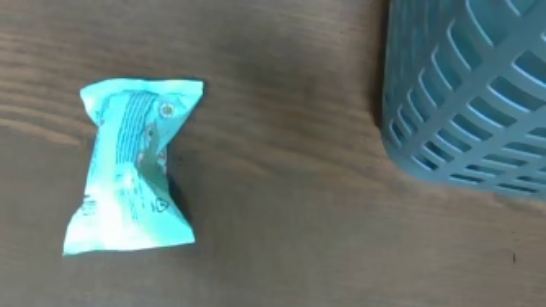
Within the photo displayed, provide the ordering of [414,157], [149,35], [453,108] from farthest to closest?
1. [149,35]
2. [414,157]
3. [453,108]

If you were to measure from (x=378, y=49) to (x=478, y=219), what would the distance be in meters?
0.152

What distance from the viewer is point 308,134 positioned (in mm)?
398

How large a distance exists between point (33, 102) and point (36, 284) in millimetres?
131

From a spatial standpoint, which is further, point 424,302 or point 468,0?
point 424,302

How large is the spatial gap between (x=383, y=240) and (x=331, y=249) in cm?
3.9

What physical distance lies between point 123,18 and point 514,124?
0.290m

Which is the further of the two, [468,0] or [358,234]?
[358,234]

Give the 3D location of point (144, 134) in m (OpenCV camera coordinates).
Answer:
(-0.081, -0.012, 0.329)

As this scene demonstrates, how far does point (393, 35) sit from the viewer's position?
14.77 inches

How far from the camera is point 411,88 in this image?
0.310 metres

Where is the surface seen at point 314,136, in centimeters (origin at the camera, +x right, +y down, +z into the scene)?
(3.0, -1.2, 39.8)

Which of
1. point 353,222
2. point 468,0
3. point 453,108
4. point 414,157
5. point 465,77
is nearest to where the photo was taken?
point 468,0

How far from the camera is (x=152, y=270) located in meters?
0.347

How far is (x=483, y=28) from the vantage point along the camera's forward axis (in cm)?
22.2

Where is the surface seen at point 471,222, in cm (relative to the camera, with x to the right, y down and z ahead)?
(14.3, 5.1, 39.3)

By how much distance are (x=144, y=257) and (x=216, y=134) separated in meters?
0.102

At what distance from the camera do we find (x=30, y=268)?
33.5cm

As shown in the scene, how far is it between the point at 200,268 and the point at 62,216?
100 millimetres

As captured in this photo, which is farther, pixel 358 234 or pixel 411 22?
pixel 358 234

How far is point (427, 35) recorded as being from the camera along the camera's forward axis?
282mm

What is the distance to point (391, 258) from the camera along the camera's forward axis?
0.374 metres

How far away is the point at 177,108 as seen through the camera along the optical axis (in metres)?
0.348
